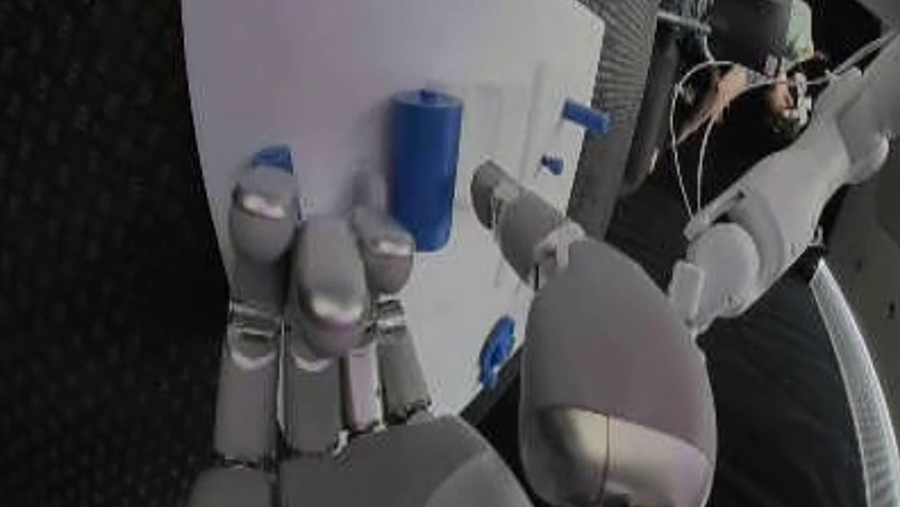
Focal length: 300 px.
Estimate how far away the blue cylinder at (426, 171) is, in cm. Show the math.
Actual span ≈ 3.1 cm
Edge pixels: (388, 168), (456, 174)
Span in pixels = √((456 - 388)² + (174 - 168)²) = 68 px
Depth = focal length × actual span / span in pixels = 300 × 3.1 / 68 = 13.7 cm
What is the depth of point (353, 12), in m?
0.11
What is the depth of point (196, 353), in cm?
11.2
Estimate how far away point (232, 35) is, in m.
0.08
